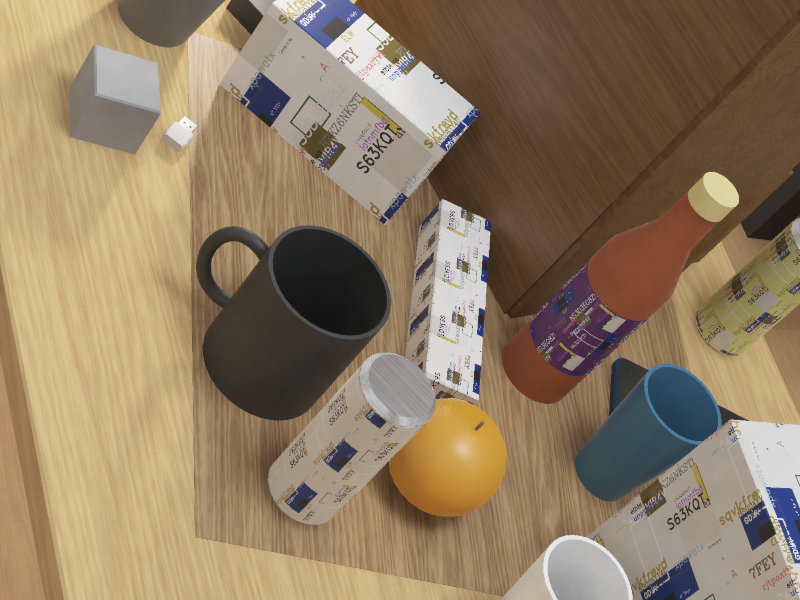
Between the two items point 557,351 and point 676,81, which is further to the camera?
point 557,351

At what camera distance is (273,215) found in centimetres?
125.4

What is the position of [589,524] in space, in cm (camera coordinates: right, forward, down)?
(13.8, 123.7, 16.3)

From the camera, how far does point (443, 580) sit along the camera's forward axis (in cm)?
113.7

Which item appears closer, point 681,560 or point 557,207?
point 681,560

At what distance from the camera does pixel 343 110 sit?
126.8 cm

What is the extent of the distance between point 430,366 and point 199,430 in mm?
180

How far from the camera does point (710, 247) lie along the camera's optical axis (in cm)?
145.1

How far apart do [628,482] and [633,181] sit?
8.60 inches

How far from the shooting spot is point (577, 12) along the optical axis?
1.227m

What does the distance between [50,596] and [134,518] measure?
7.1 cm

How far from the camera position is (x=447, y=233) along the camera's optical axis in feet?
4.214

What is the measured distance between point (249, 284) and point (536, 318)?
0.847 feet

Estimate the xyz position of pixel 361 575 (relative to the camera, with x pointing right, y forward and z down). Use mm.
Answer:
(-25, 1105, 179)

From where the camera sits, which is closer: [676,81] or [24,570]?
[676,81]

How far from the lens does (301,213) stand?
127.1 centimetres

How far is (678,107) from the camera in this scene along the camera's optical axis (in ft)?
3.832
